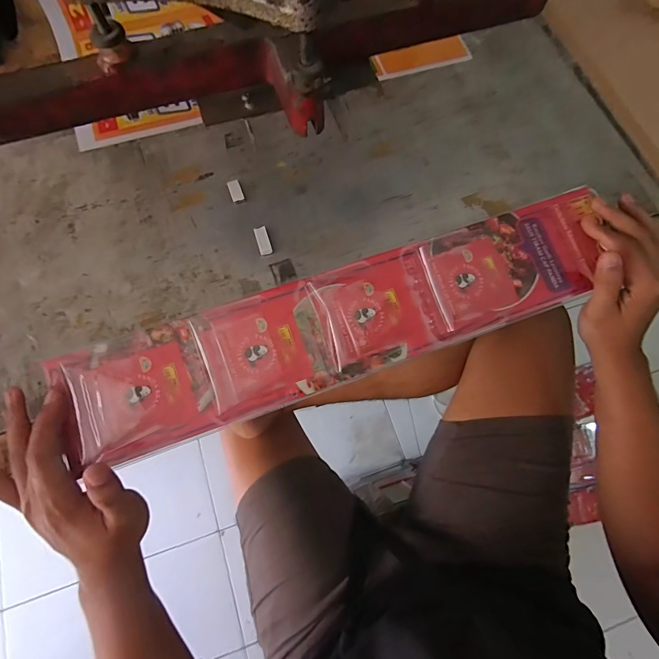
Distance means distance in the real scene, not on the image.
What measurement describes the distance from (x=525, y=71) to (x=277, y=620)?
77.0 cm

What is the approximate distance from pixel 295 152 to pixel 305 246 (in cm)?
12.1

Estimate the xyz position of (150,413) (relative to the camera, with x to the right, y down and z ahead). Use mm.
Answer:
(-156, 73, 320)

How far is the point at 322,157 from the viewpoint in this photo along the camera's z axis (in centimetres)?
40.8

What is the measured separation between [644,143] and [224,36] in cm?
47.2

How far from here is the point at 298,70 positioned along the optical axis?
246 mm

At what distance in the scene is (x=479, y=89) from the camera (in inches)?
17.39

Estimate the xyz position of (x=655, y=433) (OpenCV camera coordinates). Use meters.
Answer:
(0.345, 0.110, 0.388)

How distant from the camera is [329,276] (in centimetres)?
35.0

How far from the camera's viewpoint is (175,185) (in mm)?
394

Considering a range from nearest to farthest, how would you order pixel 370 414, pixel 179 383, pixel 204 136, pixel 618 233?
pixel 179 383
pixel 618 233
pixel 204 136
pixel 370 414

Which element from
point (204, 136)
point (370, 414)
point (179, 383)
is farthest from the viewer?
point (370, 414)

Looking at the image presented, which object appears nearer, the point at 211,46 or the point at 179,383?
the point at 211,46

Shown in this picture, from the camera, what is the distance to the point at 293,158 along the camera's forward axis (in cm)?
40.8

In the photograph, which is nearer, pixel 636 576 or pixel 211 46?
pixel 211 46

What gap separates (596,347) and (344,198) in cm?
31.5

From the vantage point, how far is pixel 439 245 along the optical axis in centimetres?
36.9

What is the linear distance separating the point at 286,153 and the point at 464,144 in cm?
20.1

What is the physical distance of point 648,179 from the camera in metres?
0.418

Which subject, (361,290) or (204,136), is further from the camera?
(204,136)

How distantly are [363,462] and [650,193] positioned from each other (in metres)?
0.967

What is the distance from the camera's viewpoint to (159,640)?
1.100ft

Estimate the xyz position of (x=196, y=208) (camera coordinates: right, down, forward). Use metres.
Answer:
(-0.140, -0.126, 0.384)
